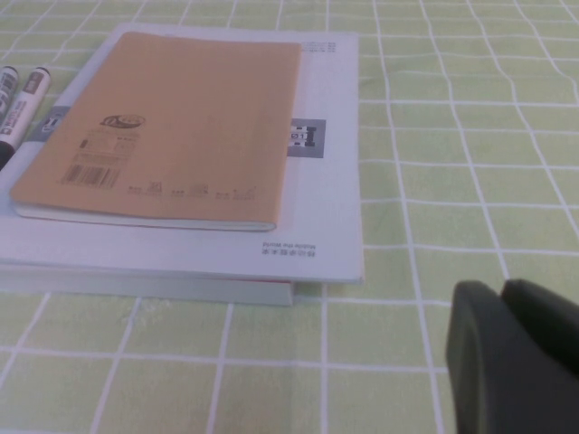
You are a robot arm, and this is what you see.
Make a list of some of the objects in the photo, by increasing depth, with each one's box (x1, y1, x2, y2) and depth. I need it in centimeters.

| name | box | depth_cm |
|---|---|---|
| white book | [0, 24, 364, 283] | 28.3 |
| brown notebook | [11, 33, 301, 231] | 34.1 |

